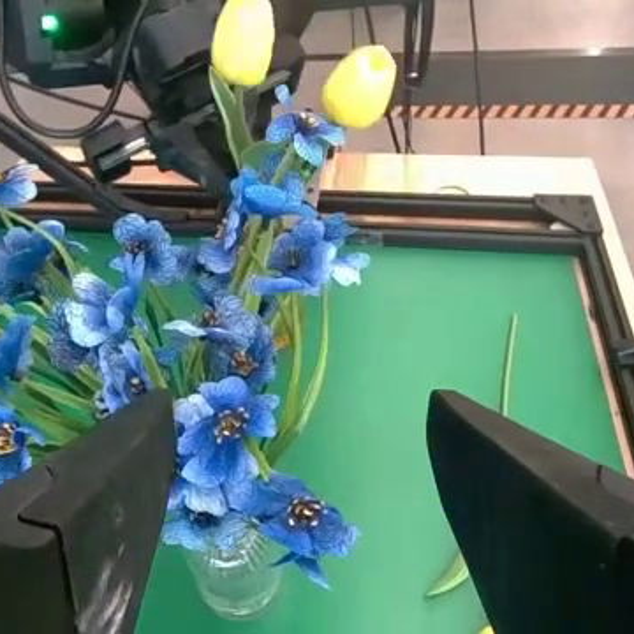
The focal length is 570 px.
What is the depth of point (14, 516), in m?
0.061
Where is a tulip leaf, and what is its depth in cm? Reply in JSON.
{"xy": [441, 589], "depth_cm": 41.0}
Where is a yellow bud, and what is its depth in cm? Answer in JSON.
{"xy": [361, 78], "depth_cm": 23.3}
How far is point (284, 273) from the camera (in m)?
0.213
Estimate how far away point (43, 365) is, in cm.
20.9
